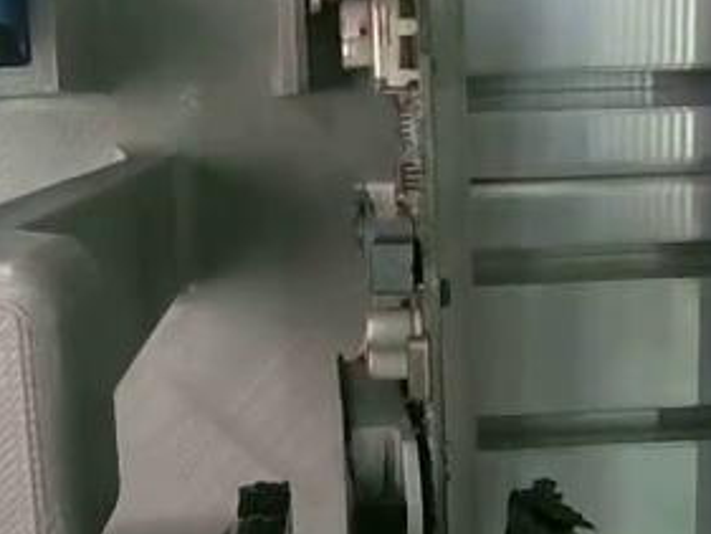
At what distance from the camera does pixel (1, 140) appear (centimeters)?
21.6 centimeters

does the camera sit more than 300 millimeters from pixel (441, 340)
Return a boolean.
false

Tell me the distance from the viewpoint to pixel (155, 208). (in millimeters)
190 millimeters

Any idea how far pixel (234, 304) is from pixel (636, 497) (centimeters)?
10.7 centimeters

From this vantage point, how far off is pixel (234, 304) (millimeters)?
225 millimeters

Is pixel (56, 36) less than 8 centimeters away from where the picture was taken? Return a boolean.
false

